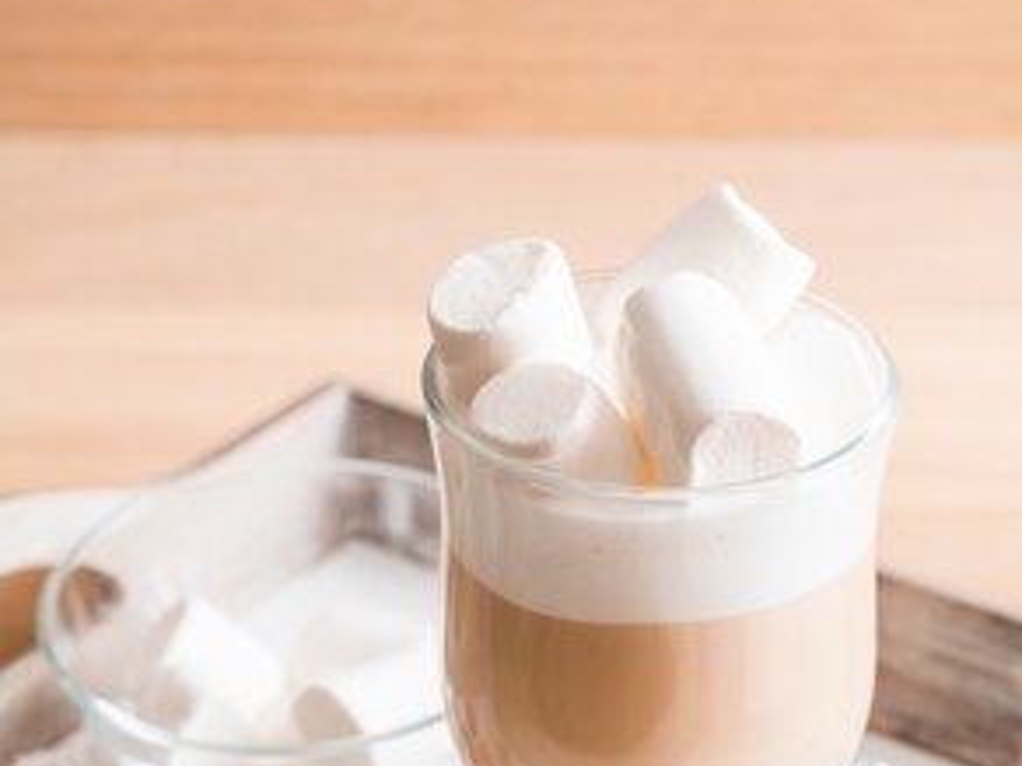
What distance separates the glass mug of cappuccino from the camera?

about 0.752 metres

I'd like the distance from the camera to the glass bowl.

about 0.935 metres

